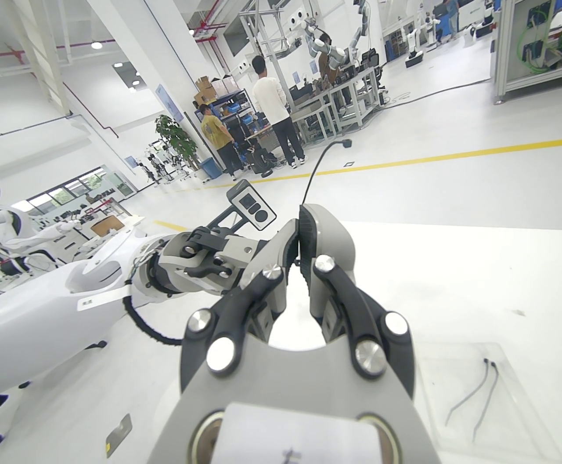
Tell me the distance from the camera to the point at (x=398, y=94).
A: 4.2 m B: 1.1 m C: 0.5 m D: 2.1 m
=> A
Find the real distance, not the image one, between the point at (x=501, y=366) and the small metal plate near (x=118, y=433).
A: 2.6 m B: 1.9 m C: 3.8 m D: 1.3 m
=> B
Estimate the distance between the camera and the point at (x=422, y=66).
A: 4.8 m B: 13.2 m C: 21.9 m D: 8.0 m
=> A
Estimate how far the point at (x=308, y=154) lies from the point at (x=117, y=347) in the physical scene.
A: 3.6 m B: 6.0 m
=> A
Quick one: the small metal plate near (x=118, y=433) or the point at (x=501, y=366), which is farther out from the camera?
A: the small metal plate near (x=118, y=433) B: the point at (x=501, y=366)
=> A
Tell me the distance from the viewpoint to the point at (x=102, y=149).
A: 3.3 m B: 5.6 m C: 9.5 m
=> B
